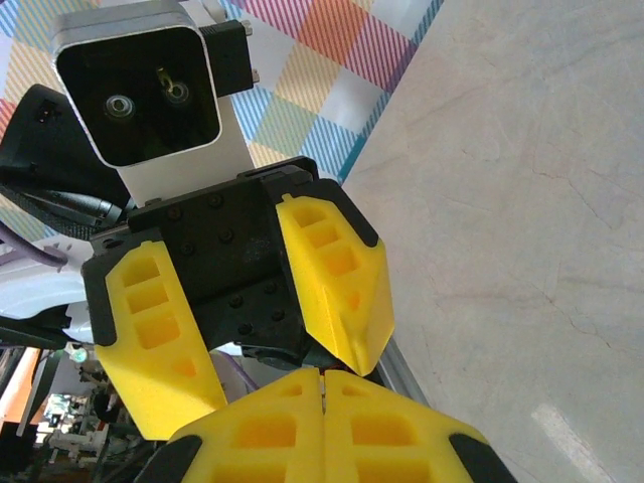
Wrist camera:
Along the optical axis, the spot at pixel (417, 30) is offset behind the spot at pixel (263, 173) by 48.5 centimeters.
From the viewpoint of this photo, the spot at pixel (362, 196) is 61.5 centimeters away.
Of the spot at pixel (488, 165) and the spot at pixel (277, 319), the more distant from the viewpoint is the spot at pixel (488, 165).
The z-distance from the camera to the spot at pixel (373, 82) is 67.7 centimeters.
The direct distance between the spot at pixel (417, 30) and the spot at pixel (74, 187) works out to 62.9 centimeters.
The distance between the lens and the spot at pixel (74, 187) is 19.4 centimeters.
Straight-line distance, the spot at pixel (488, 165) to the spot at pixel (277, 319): 31.8 centimeters.
